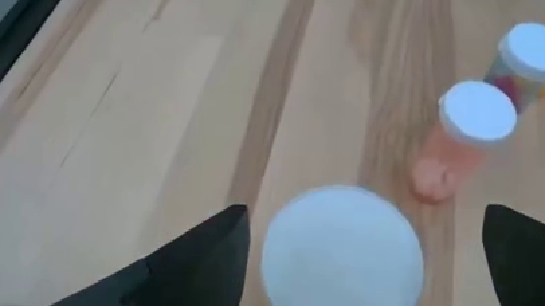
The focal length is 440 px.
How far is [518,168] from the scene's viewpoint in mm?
205

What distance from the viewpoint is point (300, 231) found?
12.2 cm

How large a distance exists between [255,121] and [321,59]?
54 millimetres

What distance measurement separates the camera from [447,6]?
26.3 centimetres

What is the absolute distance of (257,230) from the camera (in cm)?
19.1

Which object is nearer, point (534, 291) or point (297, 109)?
point (534, 291)

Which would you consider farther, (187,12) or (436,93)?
(187,12)

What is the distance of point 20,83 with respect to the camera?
0.23 meters

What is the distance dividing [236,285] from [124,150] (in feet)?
0.43

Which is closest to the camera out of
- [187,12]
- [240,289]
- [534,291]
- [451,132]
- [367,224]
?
[534,291]

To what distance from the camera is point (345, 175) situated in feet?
0.67

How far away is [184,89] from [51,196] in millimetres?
79

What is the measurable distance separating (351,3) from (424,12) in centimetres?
4.6

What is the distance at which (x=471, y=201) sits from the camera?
0.20 m

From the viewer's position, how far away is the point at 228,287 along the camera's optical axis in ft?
0.31

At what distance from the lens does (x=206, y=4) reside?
26.0cm

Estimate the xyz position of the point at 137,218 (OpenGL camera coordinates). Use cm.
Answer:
(-5.8, -2.8, -19.4)

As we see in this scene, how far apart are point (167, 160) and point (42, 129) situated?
6.3 centimetres

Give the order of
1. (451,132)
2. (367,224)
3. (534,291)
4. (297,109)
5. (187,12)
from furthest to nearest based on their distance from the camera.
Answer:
(187,12)
(297,109)
(451,132)
(367,224)
(534,291)

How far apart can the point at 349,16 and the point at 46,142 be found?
0.575 feet

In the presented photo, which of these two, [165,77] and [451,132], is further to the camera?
[165,77]

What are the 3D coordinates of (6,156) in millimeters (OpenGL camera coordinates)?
(-121, -1, -209)

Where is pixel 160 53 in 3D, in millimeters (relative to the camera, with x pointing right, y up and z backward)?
(-60, 54, -241)
